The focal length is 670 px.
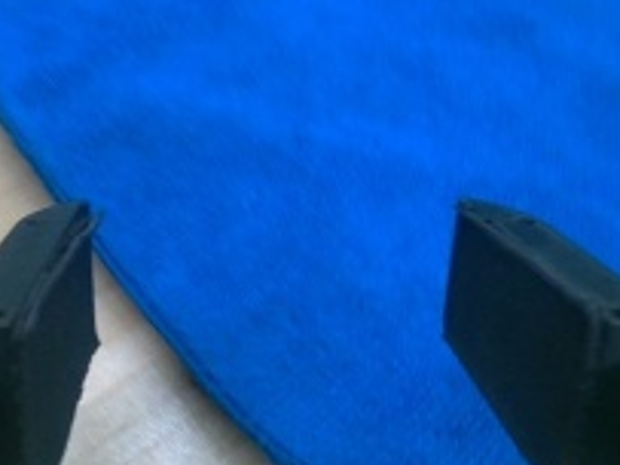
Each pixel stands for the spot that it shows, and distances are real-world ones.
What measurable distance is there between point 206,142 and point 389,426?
83 millimetres

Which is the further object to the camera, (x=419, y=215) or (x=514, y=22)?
(x=514, y=22)

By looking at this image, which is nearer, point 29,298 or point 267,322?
point 29,298

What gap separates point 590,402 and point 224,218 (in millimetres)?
100

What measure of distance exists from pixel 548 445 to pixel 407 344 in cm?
7.0

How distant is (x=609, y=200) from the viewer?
7.63 inches

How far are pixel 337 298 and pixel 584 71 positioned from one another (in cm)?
12.1

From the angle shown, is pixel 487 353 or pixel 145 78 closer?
pixel 487 353

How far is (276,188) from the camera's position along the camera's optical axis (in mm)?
170

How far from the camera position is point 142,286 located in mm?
146

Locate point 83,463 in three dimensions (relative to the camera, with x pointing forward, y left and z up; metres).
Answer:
(0.125, 0.044, -0.045)

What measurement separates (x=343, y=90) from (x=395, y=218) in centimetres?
4.4

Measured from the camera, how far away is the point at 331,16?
0.690 feet

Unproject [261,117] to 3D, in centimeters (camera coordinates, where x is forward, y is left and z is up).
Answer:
(18.2, 1.4, 3.1)

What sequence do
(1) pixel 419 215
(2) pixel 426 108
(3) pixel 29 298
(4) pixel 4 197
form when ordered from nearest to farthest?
(3) pixel 29 298 → (4) pixel 4 197 → (1) pixel 419 215 → (2) pixel 426 108

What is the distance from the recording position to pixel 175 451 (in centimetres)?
13.0

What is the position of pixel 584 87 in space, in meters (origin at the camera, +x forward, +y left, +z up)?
(0.217, -0.083, 0.045)

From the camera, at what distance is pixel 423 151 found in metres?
0.188

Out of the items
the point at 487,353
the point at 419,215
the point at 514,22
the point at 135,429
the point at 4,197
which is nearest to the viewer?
the point at 487,353

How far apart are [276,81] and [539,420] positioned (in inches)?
5.03

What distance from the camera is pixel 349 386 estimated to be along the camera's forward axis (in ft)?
0.480

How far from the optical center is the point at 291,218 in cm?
16.6

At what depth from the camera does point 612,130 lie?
0.210m
